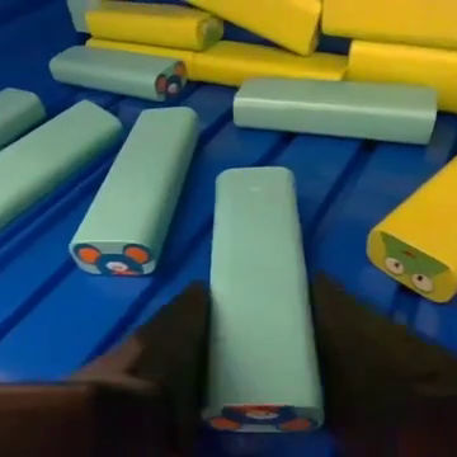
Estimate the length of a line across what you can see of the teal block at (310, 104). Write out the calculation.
Real span: about 7.1 cm
Endpoints: (235, 97), (435, 116)
Span in the image = sqrt((435 - 235)^2 + (116 - 97)^2) = 201 px
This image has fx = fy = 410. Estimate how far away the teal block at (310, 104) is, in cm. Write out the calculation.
Distance from the camera = focal length * real span / span in the image = 410 * 7.1 / 201 = 14.5 cm
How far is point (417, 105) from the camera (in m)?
0.14
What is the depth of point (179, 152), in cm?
13.5
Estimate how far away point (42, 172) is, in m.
0.14
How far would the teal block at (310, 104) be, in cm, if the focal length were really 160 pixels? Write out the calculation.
Distance from the camera = focal length * real span / span in the image = 160 * 7.1 / 201 = 5.7 cm
